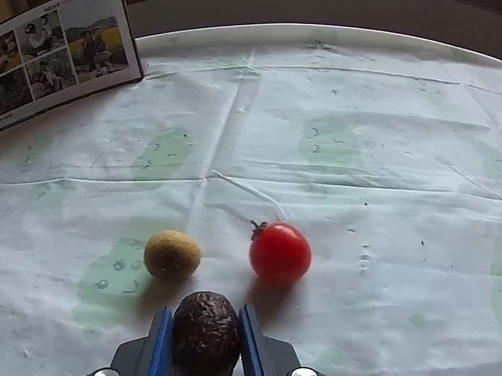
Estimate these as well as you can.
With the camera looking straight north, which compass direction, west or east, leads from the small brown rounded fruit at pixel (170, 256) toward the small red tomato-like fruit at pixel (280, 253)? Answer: east
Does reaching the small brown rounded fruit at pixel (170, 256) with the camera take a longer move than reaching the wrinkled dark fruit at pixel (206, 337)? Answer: yes
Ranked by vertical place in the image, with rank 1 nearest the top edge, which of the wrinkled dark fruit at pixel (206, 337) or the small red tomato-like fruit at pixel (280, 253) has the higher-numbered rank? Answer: the wrinkled dark fruit
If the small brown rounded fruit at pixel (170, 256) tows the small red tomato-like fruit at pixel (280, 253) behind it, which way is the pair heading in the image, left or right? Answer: left
